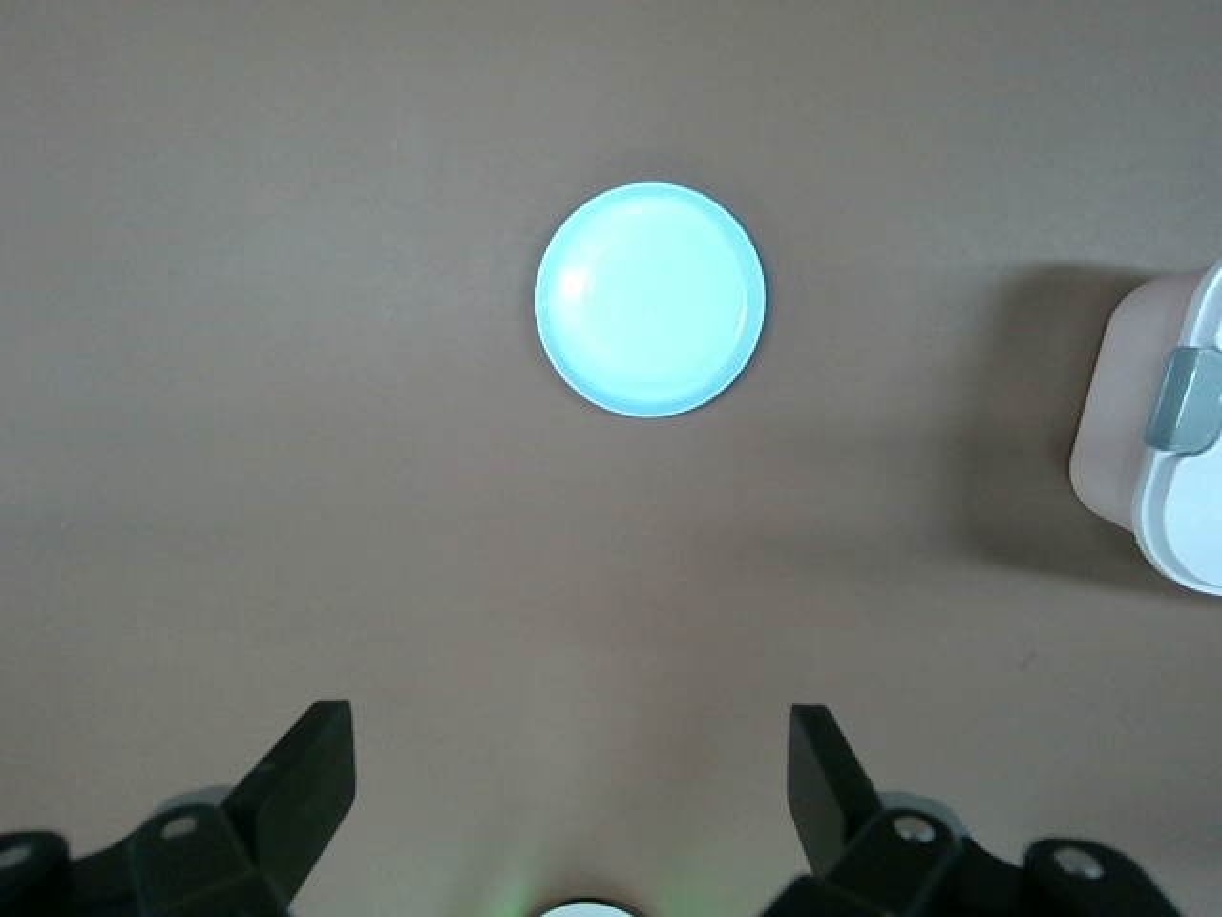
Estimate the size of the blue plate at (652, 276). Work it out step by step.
True size ≈ 18.5 cm
Opposite edges: (650, 184), (650, 417)
Apparent size = 417 − 184 = 233 px
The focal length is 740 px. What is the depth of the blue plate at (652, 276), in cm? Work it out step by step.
Depth = focal length × true size ÷ apparent size = 740 × 18.5 ÷ 233 = 58.8 cm
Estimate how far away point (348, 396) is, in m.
0.641
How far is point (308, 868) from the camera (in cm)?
12.9
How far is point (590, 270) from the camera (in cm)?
60.1
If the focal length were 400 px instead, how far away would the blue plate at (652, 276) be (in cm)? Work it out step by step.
Depth = focal length × true size ÷ apparent size = 400 × 18.5 ÷ 233 = 31.8 cm
